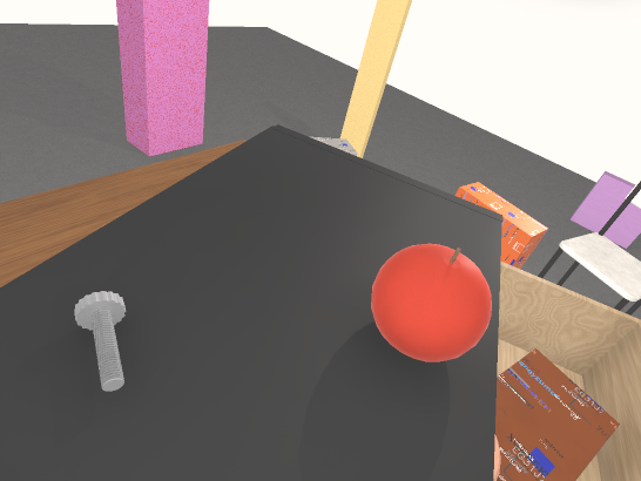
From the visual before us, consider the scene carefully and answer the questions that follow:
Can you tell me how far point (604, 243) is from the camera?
217.8 cm

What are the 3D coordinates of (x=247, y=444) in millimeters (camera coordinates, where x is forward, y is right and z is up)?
(201, -36, -101)

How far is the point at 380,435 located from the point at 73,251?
22.7cm

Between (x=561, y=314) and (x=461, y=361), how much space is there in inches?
10.17

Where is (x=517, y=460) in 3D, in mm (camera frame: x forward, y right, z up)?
(312, 158, -176)

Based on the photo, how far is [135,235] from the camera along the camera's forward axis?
29.9 centimetres

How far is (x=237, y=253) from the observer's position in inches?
12.07

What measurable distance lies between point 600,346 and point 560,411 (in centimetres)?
14.8

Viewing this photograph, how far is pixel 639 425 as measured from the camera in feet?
1.189

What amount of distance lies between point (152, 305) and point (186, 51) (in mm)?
2602

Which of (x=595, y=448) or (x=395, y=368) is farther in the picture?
(x=595, y=448)

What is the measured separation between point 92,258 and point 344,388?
0.607 feet

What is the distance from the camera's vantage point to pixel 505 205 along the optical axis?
2.334 feet

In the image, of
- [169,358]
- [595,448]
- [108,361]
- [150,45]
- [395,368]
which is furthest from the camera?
[150,45]

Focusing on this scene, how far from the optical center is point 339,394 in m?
0.233

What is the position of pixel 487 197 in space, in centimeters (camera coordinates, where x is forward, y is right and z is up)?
(72.1, 30.9, 7.9)

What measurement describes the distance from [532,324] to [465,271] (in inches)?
12.06

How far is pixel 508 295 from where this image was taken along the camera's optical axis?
46.5cm

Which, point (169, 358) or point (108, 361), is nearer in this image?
point (108, 361)

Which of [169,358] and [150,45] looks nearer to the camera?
[169,358]

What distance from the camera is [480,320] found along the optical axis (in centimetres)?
22.8

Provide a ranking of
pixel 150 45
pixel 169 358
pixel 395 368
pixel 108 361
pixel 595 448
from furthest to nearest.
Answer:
pixel 150 45
pixel 595 448
pixel 395 368
pixel 169 358
pixel 108 361

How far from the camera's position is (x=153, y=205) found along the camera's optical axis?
0.329 meters
